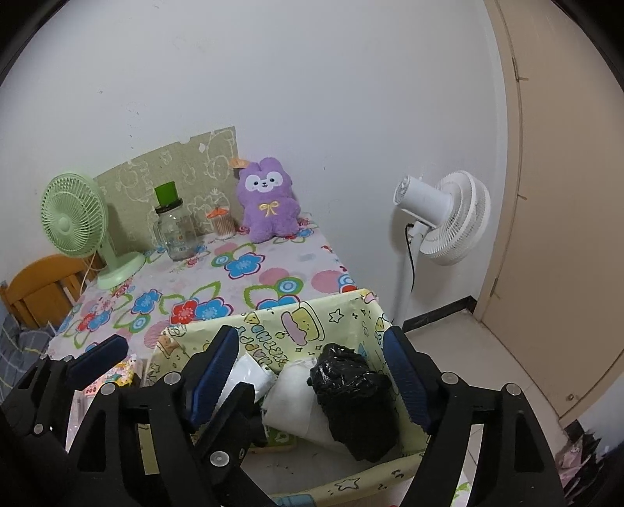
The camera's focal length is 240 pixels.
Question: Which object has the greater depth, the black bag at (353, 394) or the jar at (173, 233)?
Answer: jar

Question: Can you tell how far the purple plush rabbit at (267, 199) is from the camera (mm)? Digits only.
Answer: 527

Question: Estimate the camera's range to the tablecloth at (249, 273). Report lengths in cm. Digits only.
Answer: 44.0

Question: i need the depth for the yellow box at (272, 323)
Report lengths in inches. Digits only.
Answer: 7.9

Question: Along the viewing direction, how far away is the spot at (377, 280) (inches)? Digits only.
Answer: 34.9

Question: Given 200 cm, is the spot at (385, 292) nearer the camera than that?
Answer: yes

